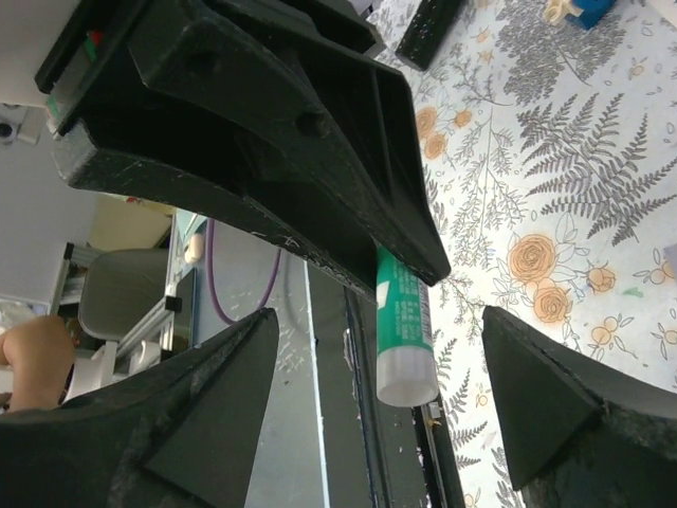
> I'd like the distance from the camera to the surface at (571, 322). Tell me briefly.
Depth: 30.7 cm.
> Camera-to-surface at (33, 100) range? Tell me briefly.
Looks like 13.6 cm.
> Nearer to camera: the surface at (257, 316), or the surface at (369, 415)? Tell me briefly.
Closer: the surface at (257, 316)
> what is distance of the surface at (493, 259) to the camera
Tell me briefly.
37.3 cm or so.
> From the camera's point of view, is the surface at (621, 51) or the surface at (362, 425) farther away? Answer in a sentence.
The surface at (362, 425) sits farther back.
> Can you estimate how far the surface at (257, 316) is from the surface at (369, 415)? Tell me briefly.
approx 32.8 cm
